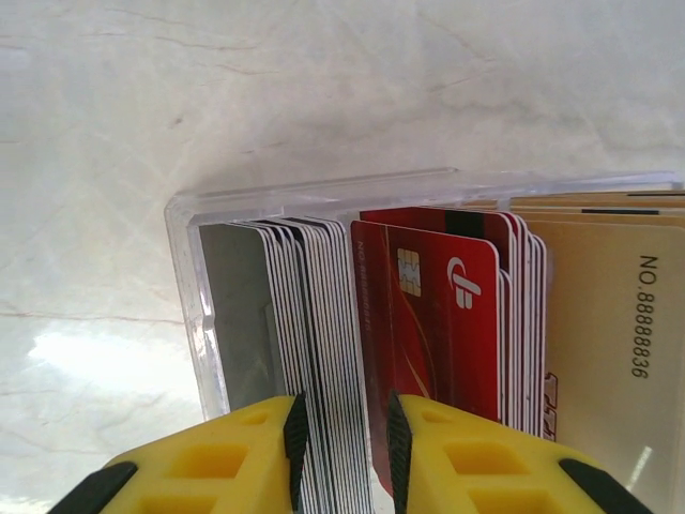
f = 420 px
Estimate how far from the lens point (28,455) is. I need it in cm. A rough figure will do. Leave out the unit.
15
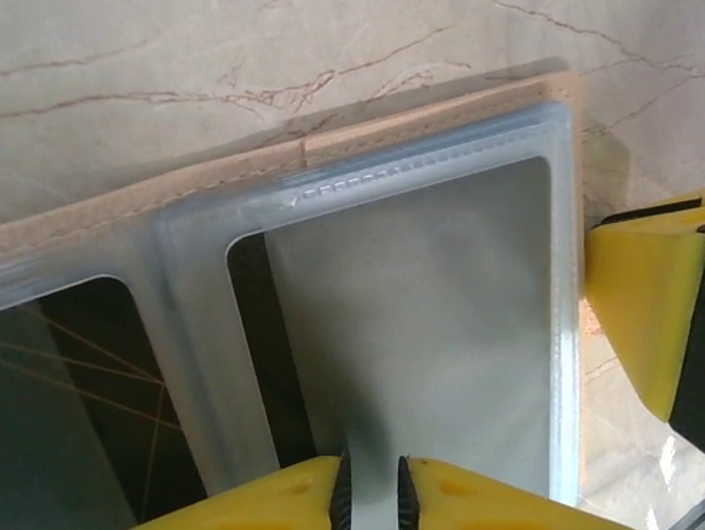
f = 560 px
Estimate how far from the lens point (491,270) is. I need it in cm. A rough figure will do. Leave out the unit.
11
